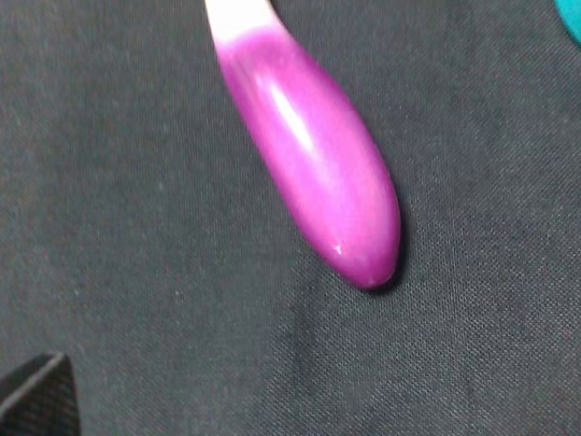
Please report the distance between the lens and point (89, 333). Close to 31.8 centimetres.
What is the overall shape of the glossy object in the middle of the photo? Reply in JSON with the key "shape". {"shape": "elongated with a rounded end"}
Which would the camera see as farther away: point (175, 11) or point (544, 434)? Looks like point (175, 11).
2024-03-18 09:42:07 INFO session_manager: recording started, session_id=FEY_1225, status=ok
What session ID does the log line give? The session ID is FEY_1225.
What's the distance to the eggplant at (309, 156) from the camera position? It's 29.4 centimetres away.
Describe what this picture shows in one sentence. A glossy purple, eggplant-like object with a pale end lies on a dark woven cloth, with a bit of a teal object at the top right and a dark object at the bottom left.
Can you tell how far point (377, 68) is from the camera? I'd estimate 33.4 centimetres.
